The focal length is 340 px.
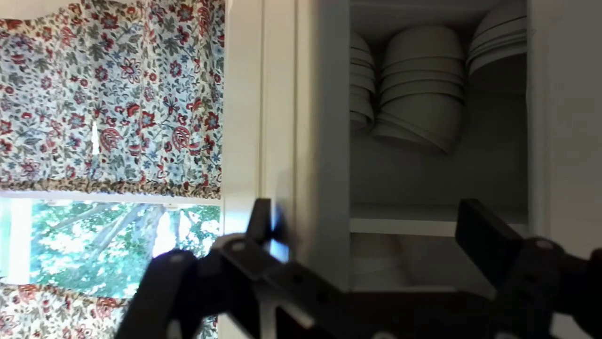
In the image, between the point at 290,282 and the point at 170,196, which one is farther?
the point at 170,196

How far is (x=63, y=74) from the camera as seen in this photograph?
92.4 cm

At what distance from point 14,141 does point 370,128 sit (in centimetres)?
98.4

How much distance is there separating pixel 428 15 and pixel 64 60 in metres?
0.912

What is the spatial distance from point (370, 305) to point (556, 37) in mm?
421

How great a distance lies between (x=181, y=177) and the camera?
821 millimetres

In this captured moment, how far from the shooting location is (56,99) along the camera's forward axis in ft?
3.108

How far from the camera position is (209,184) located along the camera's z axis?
803 mm

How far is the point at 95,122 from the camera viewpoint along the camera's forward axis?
88.4 centimetres

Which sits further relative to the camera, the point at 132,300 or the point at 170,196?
the point at 170,196

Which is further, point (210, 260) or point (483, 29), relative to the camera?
point (483, 29)

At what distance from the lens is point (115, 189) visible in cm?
86.4

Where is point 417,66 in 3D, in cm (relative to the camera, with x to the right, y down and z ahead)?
(18.8, -17.0, 56.4)

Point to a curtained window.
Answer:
[113,94]

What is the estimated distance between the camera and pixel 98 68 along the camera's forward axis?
2.786ft

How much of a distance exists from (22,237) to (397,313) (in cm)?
142.1

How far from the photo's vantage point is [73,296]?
2.699 feet

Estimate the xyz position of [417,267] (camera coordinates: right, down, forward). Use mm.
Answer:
(202, 171, 605)
